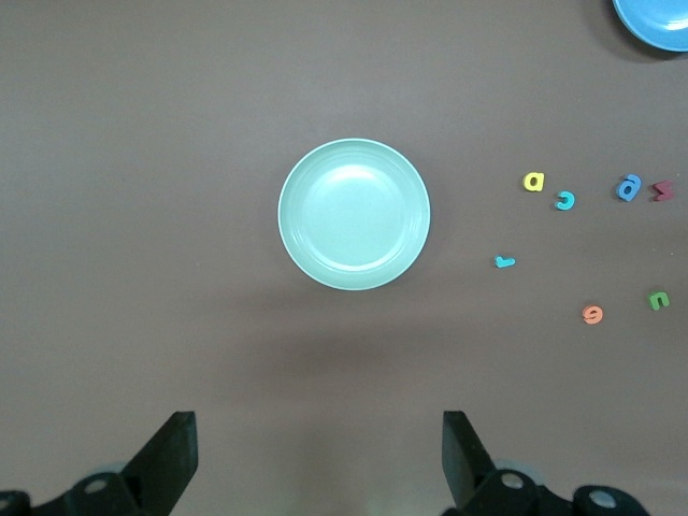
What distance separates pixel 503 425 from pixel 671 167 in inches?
16.88

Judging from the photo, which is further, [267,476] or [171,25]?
[267,476]

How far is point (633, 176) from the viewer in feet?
1.815

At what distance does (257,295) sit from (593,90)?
0.524 metres

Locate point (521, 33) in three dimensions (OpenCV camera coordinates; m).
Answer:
(0.222, -0.292, 0.526)

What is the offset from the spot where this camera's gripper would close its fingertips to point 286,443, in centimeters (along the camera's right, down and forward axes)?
(-8.1, 21.0, 46.1)

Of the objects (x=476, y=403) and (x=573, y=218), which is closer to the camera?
(x=573, y=218)

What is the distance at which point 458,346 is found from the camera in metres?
0.600

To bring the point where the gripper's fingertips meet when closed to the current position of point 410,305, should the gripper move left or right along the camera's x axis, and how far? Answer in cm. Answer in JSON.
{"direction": "right", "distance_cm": 9.9}

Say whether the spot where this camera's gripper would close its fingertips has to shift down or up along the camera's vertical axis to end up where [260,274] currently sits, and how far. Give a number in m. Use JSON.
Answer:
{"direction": "up", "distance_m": 0.046}

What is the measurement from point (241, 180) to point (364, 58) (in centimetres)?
22.4

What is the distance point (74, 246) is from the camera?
1.873 ft

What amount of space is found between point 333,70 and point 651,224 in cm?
48.0

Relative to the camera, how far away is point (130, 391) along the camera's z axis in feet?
1.999

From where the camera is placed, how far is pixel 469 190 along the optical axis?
0.561 m

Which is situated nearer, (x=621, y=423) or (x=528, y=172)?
(x=528, y=172)

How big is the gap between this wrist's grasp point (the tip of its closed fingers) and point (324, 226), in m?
0.413

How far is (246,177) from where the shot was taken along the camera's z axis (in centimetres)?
55.6

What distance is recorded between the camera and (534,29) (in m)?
0.525

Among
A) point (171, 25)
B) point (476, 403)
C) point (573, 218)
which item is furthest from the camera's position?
point (476, 403)

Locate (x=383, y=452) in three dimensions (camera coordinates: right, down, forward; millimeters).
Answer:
(54, 287, 629)

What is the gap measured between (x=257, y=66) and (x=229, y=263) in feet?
0.859

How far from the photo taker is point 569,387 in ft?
2.009

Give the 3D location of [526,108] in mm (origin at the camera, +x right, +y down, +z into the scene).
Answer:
(234, -203, 542)

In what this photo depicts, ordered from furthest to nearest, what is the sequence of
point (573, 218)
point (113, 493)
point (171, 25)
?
point (573, 218)
point (171, 25)
point (113, 493)

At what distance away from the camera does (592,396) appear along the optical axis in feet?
2.017

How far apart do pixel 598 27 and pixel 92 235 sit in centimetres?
72.0
